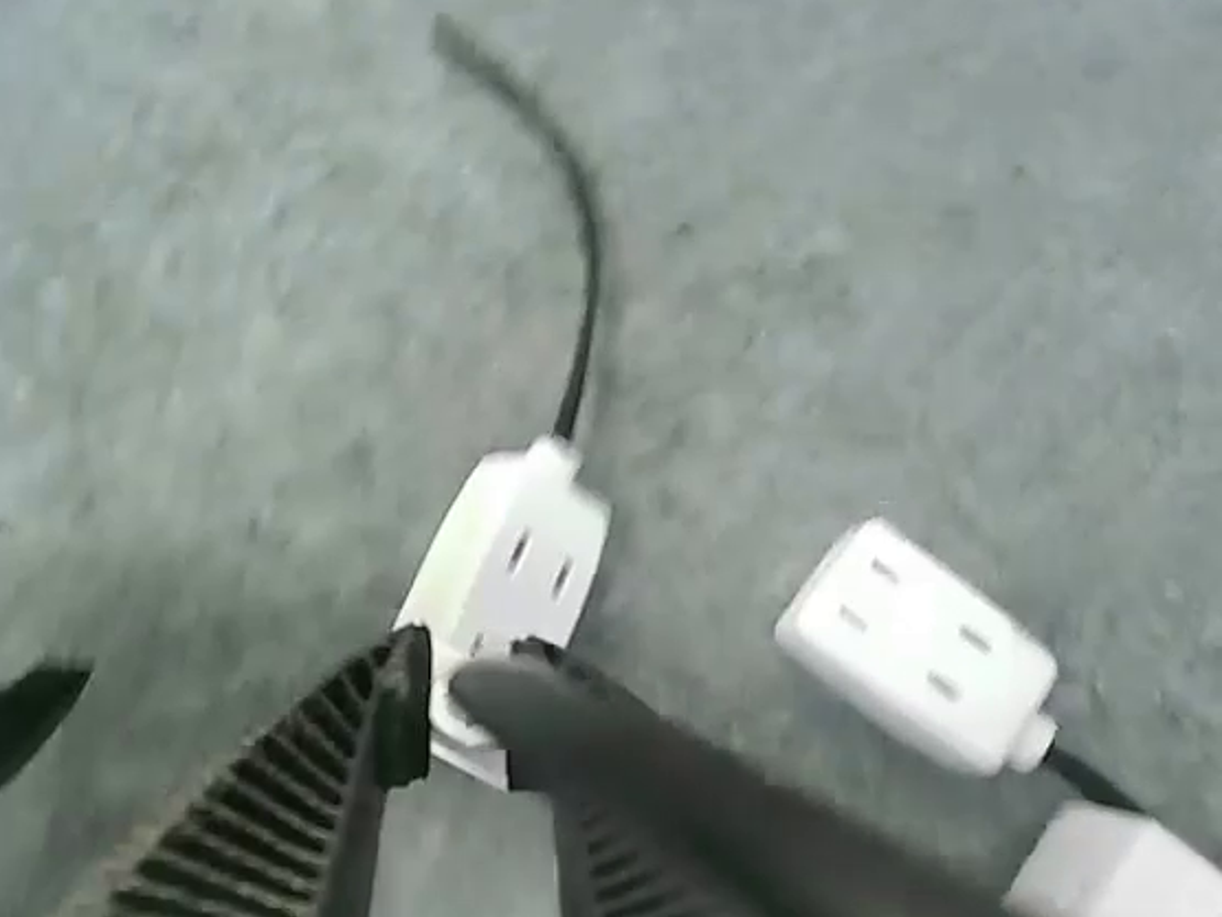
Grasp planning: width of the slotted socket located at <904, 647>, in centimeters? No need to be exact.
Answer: My estimate is 3 centimeters.
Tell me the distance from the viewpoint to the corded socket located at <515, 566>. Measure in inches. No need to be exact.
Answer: Depth: 8 inches.
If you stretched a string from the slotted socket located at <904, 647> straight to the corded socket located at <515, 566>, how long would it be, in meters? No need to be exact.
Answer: Looks like 0.08 meters.
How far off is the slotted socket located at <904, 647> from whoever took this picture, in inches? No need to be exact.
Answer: Estimated at 8 inches.
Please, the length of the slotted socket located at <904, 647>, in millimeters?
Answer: 57 millimeters or so.
